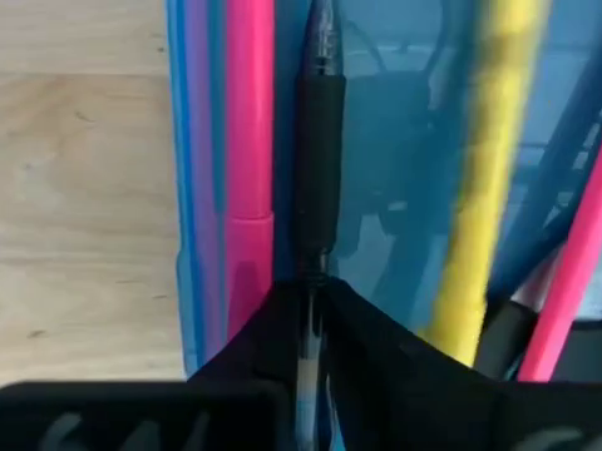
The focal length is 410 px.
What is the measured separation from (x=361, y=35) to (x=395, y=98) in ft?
0.051

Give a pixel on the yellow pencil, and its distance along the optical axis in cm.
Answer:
(489, 163), 9.4 cm

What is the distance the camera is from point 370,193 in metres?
0.101

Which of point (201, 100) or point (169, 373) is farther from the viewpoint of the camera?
point (169, 373)

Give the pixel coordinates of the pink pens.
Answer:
[250,125]

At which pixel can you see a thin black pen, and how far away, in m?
[319, 138], 0.087 m

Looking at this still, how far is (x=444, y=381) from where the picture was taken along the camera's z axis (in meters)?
0.057

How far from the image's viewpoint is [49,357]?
4.45 inches

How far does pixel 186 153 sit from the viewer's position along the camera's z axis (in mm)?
88

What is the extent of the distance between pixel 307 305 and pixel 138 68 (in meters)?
0.066

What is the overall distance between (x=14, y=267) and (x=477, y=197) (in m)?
0.117

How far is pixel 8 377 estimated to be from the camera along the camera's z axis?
4.49 inches

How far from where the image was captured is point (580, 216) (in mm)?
100

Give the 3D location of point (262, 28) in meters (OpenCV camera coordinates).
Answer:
(-0.007, -0.037, 0.075)

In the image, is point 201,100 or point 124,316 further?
point 124,316

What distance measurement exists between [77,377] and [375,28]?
0.125 meters

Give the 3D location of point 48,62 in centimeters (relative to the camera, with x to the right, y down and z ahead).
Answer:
(-5.4, -3.5, 8.3)

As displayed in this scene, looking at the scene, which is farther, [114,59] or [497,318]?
[497,318]

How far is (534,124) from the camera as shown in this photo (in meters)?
0.097

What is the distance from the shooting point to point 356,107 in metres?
0.093
